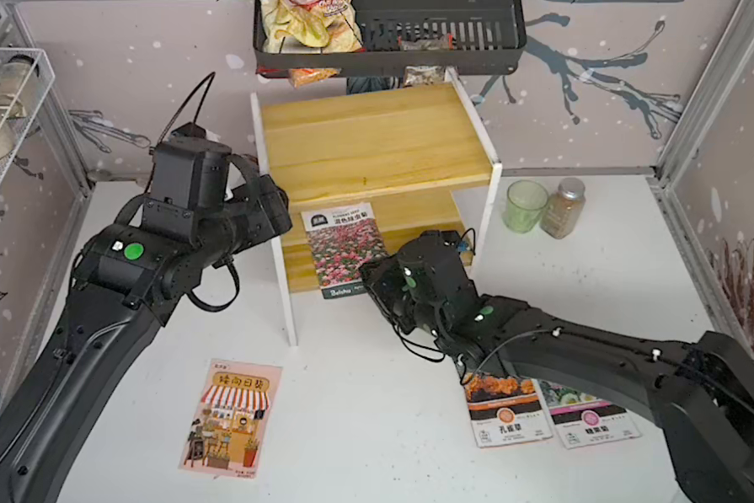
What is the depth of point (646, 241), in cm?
112.6
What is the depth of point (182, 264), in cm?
50.2
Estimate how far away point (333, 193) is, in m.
0.754
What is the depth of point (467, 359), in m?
0.659
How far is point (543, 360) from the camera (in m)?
0.593
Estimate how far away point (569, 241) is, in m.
1.125
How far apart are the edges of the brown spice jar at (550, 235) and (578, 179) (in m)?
0.114
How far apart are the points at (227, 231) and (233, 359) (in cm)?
43.3
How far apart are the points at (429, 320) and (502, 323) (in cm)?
10.3
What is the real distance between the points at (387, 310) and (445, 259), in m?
0.163
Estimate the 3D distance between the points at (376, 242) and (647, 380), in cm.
47.2
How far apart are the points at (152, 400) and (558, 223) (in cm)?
74.6
